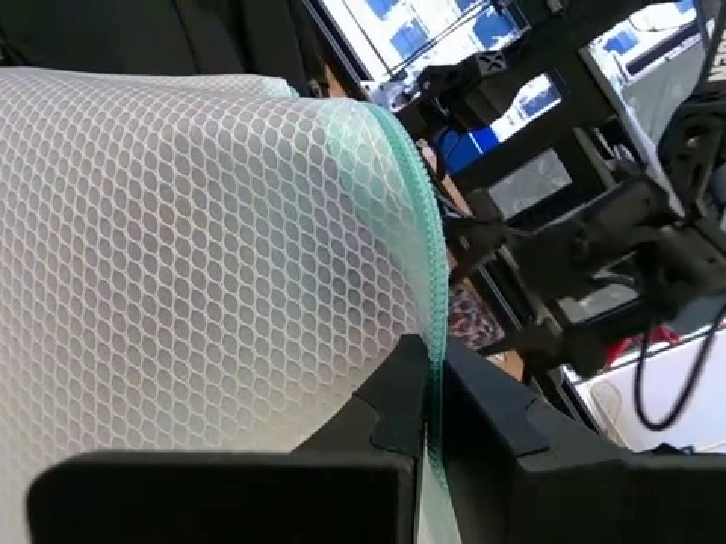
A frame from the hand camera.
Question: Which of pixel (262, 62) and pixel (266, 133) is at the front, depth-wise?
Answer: Pixel (266, 133).

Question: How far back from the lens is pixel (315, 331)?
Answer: 11.4 cm.

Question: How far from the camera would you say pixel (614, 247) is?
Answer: 39.2 cm.

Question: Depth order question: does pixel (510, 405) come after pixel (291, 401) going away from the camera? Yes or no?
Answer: No.

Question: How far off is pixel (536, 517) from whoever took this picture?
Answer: 4.7 cm.

